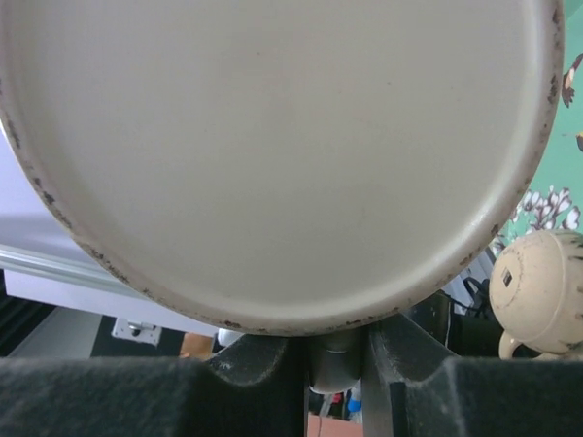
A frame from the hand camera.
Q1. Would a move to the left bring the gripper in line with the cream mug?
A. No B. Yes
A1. A. No

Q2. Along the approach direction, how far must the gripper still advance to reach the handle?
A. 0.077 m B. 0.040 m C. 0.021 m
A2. A. 0.077 m

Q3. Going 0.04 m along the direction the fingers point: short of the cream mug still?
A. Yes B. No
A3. A. Yes

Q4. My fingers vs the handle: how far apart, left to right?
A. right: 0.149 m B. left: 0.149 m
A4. A. right: 0.149 m

